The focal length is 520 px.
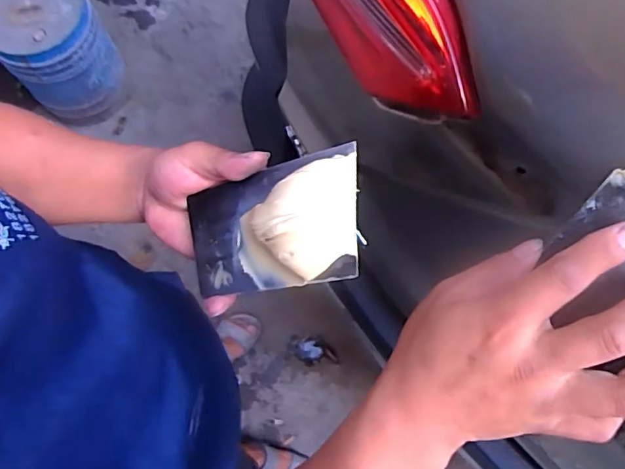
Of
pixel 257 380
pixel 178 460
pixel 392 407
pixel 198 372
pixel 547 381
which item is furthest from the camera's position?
pixel 257 380

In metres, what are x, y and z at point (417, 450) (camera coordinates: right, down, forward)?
(0.057, 0.117, 0.284)

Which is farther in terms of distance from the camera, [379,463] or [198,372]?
[198,372]

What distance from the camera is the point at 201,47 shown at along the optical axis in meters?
1.636

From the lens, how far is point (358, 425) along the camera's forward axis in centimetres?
29.4

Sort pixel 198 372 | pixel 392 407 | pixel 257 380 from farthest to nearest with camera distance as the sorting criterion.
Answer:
pixel 257 380 > pixel 198 372 > pixel 392 407

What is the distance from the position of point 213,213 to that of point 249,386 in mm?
1112

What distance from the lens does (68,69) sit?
4.387 feet

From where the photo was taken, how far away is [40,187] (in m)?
0.389

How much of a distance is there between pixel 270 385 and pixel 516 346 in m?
1.191

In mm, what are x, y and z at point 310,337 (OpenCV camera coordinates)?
(-4, 279, 1417)

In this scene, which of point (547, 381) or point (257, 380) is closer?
point (547, 381)

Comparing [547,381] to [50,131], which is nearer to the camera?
[547,381]

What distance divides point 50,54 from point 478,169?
124.3 centimetres

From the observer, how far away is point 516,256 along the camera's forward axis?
0.293 meters

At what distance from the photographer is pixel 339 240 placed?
290 millimetres

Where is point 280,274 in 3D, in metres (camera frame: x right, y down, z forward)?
(-0.020, 0.025, 0.320)

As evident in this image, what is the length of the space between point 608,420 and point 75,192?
375mm

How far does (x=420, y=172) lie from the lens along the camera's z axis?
0.437 m

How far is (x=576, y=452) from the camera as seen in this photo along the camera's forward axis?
525 mm

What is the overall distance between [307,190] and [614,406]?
0.611ft

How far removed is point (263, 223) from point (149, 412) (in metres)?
0.143

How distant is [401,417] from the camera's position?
280 millimetres
